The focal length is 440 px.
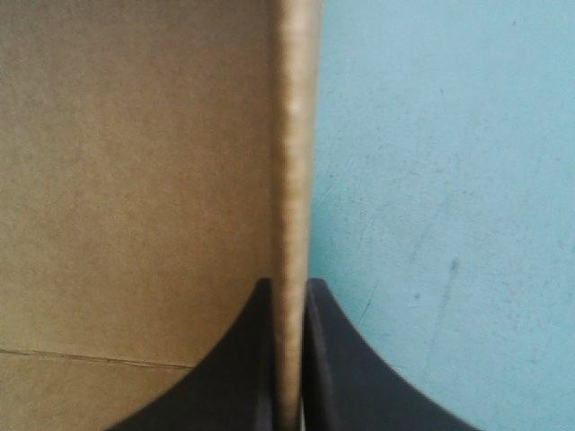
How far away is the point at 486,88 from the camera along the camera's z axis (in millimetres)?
374

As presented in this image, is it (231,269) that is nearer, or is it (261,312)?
(261,312)

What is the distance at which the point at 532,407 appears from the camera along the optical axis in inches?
12.64

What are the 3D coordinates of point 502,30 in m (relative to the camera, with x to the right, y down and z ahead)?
(0.186, -0.141, 0.384)

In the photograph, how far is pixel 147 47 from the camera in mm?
164

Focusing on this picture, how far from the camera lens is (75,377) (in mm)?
206

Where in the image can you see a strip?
(293, 171)

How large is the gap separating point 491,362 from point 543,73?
0.779ft

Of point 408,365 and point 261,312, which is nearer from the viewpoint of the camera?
point 261,312

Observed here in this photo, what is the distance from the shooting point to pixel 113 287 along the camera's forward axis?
0.196 m

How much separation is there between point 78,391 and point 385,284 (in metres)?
0.225

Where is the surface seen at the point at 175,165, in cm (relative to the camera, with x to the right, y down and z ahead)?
(-4.4, -1.2, 17.7)

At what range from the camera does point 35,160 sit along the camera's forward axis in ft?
0.589

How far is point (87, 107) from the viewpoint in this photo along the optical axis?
171mm

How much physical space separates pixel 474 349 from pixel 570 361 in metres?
0.068

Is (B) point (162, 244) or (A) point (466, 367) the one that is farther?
(A) point (466, 367)

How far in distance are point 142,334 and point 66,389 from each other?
45 mm

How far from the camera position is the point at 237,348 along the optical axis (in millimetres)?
83
